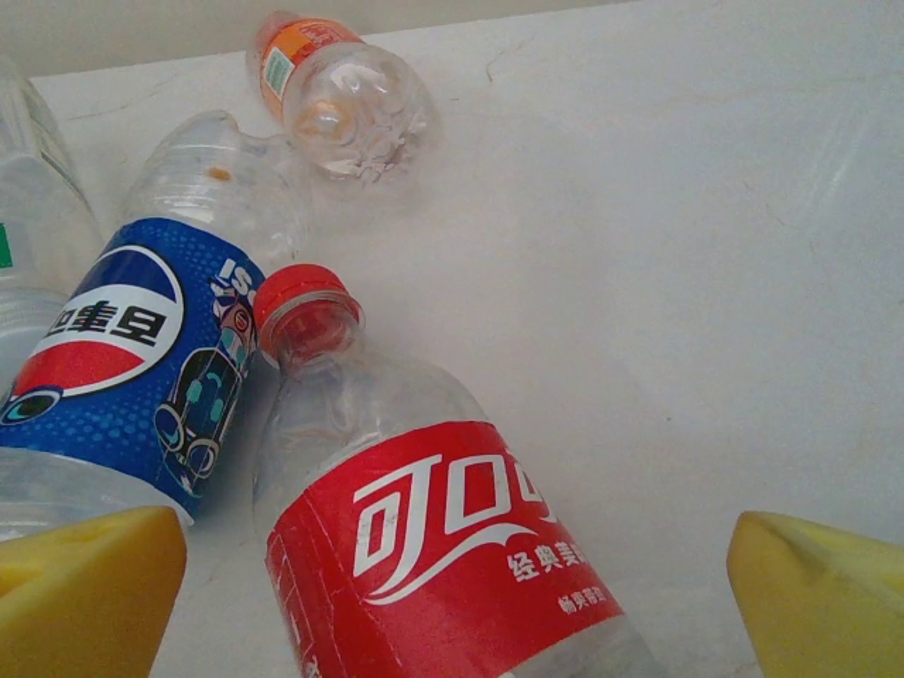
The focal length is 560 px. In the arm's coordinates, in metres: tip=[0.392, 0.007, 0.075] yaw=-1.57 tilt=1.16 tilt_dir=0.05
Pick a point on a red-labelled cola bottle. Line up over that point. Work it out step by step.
Red-labelled cola bottle: pixel (424, 551)
Where the gripper would land: (457, 537)
Offset right in the picture ≈ -0.005 m
Offset up in the picture ≈ -0.003 m
Picture right, in the arm's axes = (cos(yaw), sin(yaw)) = (cos(-1.57), sin(-1.57)) = (0.001, -1.000)
Picture up, in the arm's axes = (-sin(yaw), cos(yaw)) = (1.000, 0.001)
Move = offset right × picture right + offset up × picture up = -0.005 × (0.001, -1.000) + (-0.003) × (1.000, 0.001) = (-0.003, 0.005) m
Goal = tip + move = (0.392, 0.007) + (-0.003, 0.005) = (0.389, 0.012) m
Length of the move = √((-0.003)² + 0.005²) = 0.006 m
Already lined up (within 0.02 m)? 0.006 < 0.02, so yes
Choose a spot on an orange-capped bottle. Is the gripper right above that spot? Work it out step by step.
Orange-capped bottle: pixel (339, 99)
Where the gripper would land: (457, 537)
Offset right in the picture ≈ -0.046 m
Offset up in the picture ≈ 0.172 m
Picture right, in the arm's axes = (cos(yaw), sin(yaw)) = (cos(-1.57), sin(-1.57)) = (0.001, -1.000)
Picture up, in the arm's axes = (-sin(yaw), cos(yaw)) = (1.000, 0.001)
Move = offset right × picture right + offset up × picture up = -0.046 × (0.001, -1.000) + 0.172 × (1.000, 0.001) = (0.172, 0.046) m
Goal = tip + move = (0.392, 0.007) + (0.172, 0.046) = (0.564, 0.053) m
Length of the move = √(0.172² + 0.046²) = 0.178 m
Lined up (within 0.02 m)? 0.178 ≥ 0.02, so no
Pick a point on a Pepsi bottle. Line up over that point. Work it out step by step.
Pepsi bottle: pixel (127, 367)
Where the gripper would land: (457, 537)
Offset right in the picture ≈ -0.081 m
Offset up in the picture ≈ 0.045 m
Picture right, in the arm's axes = (cos(yaw), sin(yaw)) = (cos(-1.57), sin(-1.57)) = (0.001, -1.000)
Picture up, in the arm's axes = (-sin(yaw), cos(yaw)) = (1.000, 0.001)
Move = offset right × picture right + offset up × picture up = -0.081 × (0.001, -1.000) + 0.045 × (1.000, 0.001) = (0.045, 0.081) m
Goal = tip + move = (0.392, 0.007) + (0.045, 0.081) = (0.437, 0.088) m
Length of the move = √(0.045² + 0.081²) = 0.093 m
Already lined up (within 0.02 m)? 0.093 ≥ 0.02, so no
